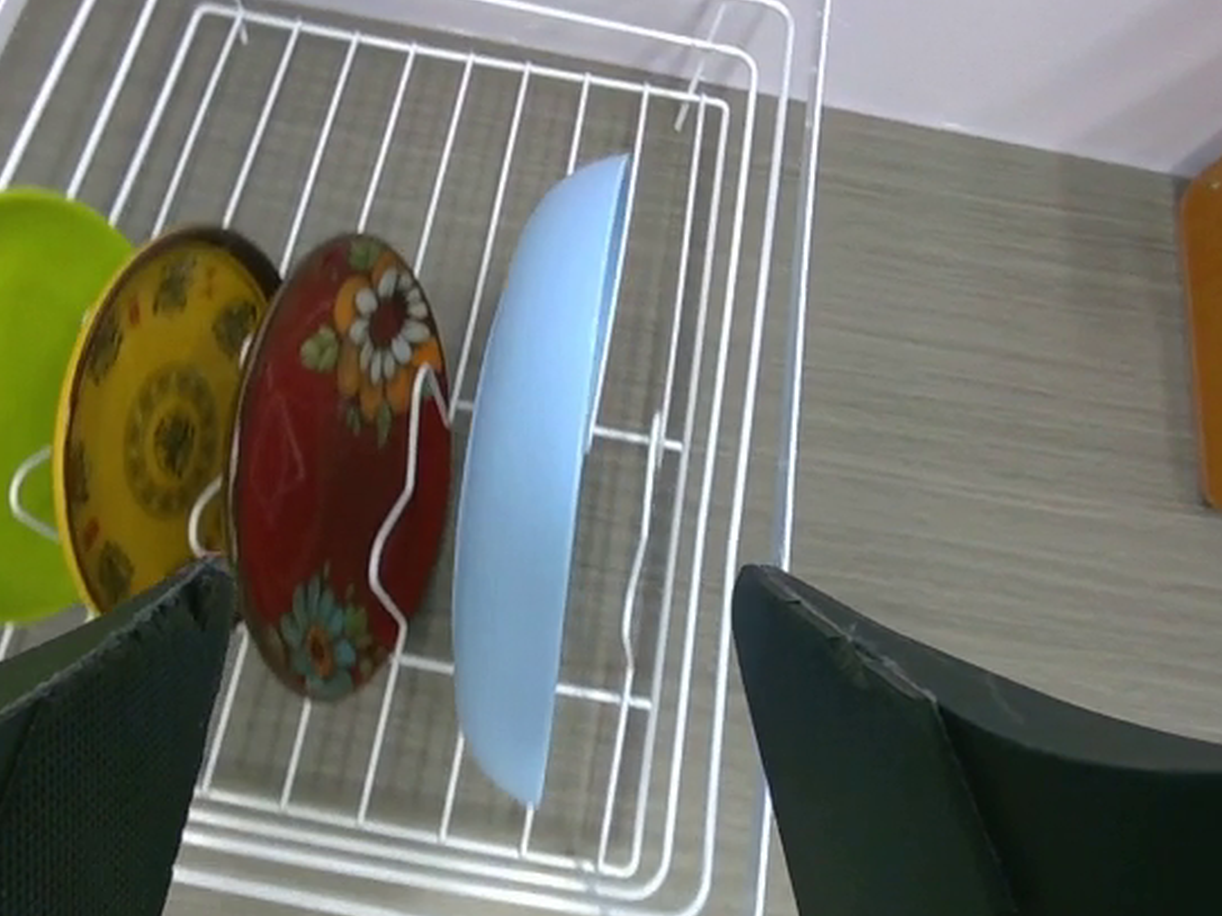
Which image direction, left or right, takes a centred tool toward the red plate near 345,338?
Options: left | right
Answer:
left
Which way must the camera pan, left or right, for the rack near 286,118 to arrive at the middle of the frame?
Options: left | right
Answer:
left
